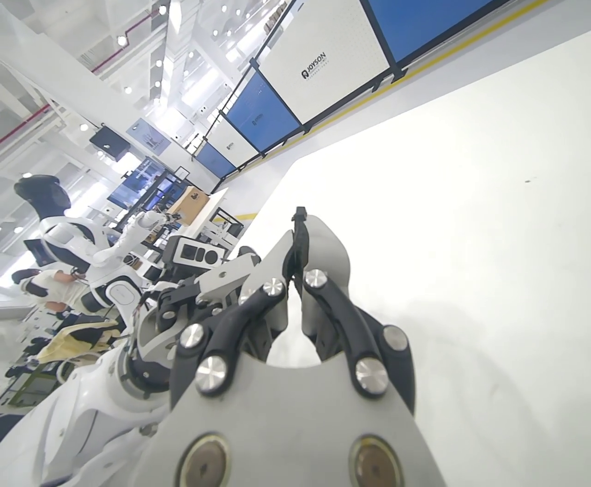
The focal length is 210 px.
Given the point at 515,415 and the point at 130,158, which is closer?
the point at 515,415

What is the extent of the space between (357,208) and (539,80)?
267 mm

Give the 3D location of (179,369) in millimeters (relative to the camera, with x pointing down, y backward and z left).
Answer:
(43, -62, 40)

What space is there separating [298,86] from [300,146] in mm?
715

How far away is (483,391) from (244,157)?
183.47 inches

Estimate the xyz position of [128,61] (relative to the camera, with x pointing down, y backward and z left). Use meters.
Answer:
(-2.919, -3.576, 3.191)

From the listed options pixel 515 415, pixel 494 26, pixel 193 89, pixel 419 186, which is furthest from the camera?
pixel 193 89

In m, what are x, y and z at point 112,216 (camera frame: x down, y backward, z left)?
(-0.206, -3.818, 3.689)

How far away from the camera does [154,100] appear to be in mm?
4376

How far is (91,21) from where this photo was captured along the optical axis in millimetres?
3039

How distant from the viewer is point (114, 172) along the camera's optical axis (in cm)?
390.0

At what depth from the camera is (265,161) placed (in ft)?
12.26

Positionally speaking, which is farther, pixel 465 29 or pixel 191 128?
pixel 191 128

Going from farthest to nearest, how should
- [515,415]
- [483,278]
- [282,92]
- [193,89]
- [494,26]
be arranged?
[193,89] → [282,92] → [494,26] → [483,278] → [515,415]

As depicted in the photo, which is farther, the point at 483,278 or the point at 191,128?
the point at 191,128

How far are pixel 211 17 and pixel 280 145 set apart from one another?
2896 mm

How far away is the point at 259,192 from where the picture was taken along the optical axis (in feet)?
9.85

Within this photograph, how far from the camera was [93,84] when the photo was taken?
10.292ft

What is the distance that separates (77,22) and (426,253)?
5339 millimetres

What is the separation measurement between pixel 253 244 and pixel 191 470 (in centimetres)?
50.2

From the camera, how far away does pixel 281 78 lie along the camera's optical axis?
102.33 inches

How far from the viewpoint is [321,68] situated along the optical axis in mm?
2333

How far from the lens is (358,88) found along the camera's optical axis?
7.781 ft
